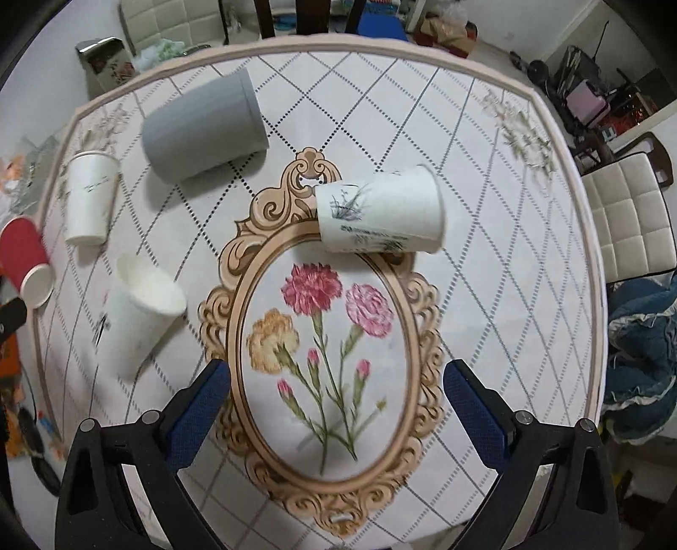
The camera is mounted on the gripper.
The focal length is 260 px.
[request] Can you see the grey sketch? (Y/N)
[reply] Y
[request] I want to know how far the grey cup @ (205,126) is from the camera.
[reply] Roughly 0.155 m from the viewpoint.
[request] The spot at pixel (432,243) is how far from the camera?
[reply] I'd say 0.183 m.
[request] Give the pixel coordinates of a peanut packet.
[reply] I don't see the peanut packet anywhere in the frame.
